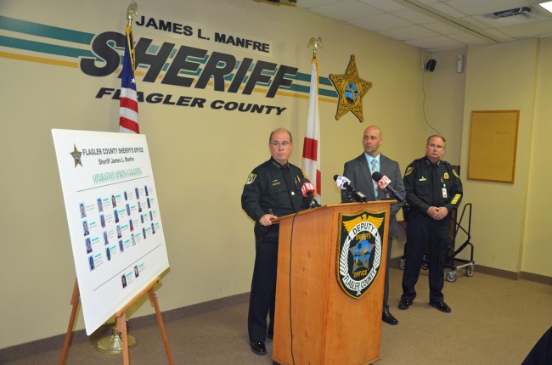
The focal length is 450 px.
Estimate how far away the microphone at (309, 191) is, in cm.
290.2
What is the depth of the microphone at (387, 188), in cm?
310.5
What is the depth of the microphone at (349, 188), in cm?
282.2
